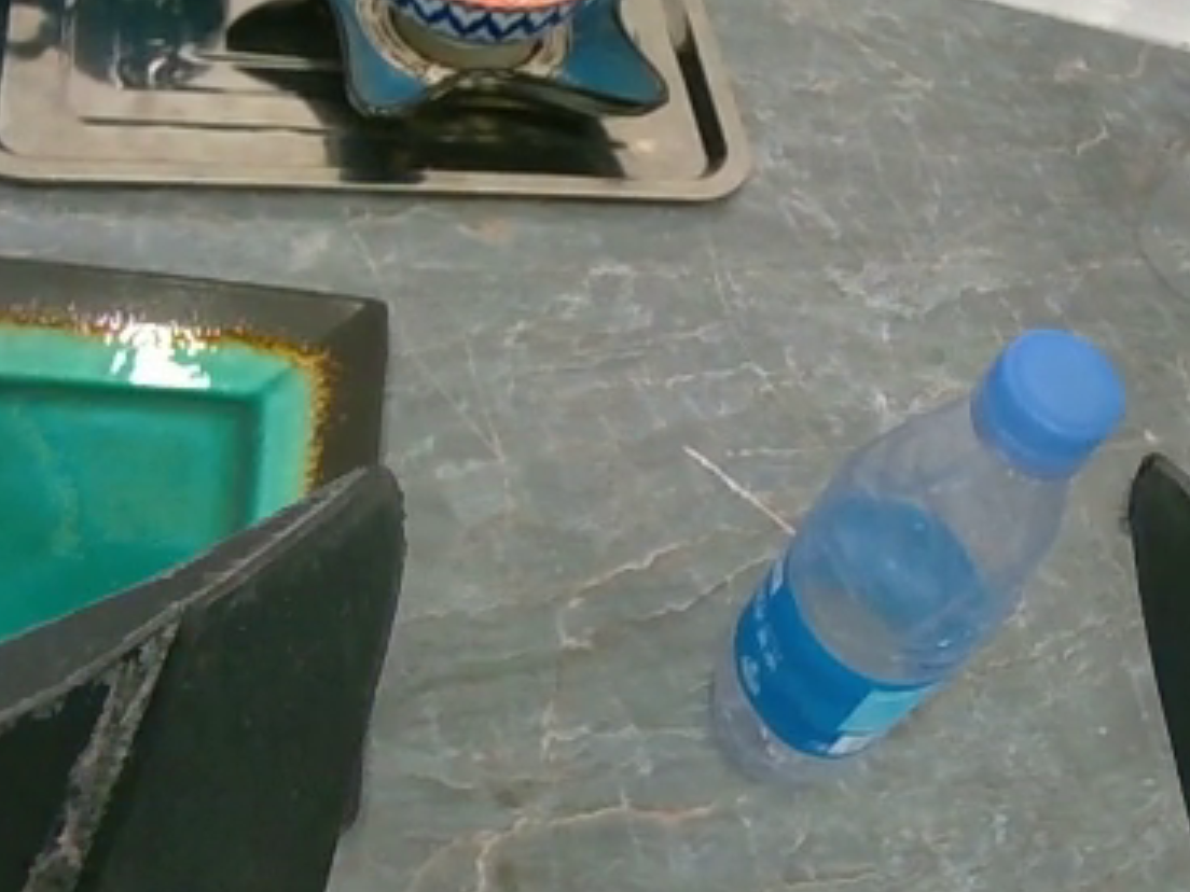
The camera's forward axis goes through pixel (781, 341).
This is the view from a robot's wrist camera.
Give the position of the blue-tinted bottle in the camera frame (x right, y down, z forward), in m. (0.040, 0.050, 0.334)
